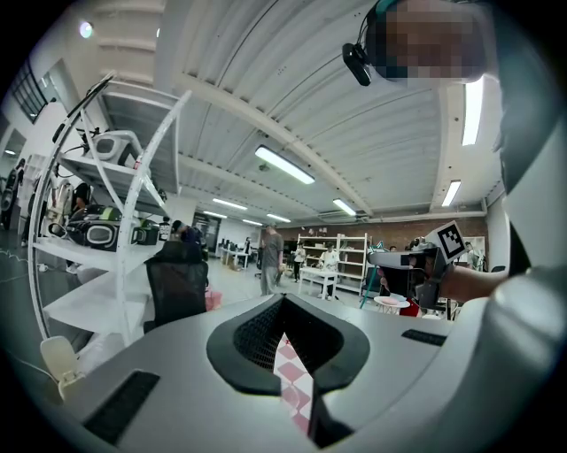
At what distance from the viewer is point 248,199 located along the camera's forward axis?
4796 millimetres

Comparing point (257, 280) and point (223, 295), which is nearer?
point (223, 295)

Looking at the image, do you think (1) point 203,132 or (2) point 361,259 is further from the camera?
(2) point 361,259

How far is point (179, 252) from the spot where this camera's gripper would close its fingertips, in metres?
1.199

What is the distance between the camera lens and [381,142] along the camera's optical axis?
1545mm

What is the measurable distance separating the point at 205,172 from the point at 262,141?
1708 mm

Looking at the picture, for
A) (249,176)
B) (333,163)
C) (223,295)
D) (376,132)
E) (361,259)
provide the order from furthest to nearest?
1. (361,259)
2. (249,176)
3. (223,295)
4. (333,163)
5. (376,132)

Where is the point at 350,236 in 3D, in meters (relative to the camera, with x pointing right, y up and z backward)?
(2.445, -0.326, -4.504)

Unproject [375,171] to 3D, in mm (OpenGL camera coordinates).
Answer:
(1825, 1113, -2211)

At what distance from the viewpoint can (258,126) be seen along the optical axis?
4.940 feet

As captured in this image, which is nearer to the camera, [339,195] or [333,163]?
[333,163]

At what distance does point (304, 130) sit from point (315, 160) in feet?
1.822

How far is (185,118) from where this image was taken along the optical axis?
146.6cm

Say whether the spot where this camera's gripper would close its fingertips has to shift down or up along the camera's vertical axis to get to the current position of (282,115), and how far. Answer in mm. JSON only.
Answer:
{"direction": "up", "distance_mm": 1559}

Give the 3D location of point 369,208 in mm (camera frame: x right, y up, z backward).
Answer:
(2823, 624, -3853)

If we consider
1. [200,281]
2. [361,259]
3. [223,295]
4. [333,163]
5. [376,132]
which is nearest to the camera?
[200,281]

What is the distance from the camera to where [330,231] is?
5.021 m

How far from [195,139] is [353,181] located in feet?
11.144

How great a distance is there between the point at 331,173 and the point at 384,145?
3.474 feet

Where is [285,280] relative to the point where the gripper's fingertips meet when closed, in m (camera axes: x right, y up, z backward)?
(0.117, -1.854, -4.562)

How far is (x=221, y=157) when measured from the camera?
2.569 m

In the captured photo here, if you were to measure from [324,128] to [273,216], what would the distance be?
12.647ft

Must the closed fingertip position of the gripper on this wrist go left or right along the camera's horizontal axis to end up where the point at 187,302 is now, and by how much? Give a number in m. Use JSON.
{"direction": "left", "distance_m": 0.781}

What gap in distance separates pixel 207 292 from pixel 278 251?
1369 mm

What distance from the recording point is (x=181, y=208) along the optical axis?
4582 mm

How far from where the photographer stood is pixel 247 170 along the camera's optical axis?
2.984 meters

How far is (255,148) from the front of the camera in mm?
2205
